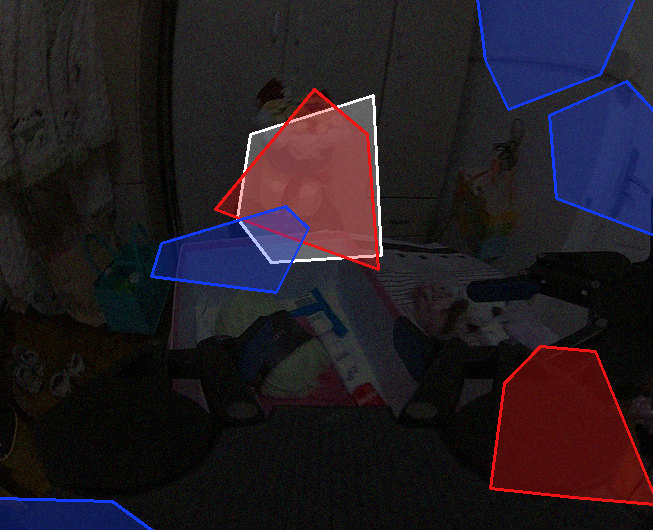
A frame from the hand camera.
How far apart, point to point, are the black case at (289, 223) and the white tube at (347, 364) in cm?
Looks like 62.6 cm.
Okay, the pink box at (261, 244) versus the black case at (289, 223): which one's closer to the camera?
That's the pink box.
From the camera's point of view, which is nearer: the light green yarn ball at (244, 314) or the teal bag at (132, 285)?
The light green yarn ball is nearer the lens.
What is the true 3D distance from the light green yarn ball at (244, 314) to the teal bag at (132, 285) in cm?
Somewhere around 79.4 cm.
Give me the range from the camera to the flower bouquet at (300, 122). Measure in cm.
That's 70.2 cm.
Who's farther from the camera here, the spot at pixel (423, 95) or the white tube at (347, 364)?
The spot at pixel (423, 95) is the farther one.
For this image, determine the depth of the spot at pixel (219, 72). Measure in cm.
That's 77.7 cm.
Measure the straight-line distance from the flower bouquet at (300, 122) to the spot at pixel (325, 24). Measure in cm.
Looks like 40.8 cm.
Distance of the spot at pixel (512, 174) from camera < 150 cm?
yes
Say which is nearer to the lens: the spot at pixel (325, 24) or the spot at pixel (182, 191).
It looks like the spot at pixel (325, 24) is nearer.
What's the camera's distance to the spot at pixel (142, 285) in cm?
Its depth is about 82.2 cm.
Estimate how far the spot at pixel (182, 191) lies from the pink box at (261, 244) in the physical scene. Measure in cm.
Best guess: 76.7 cm.
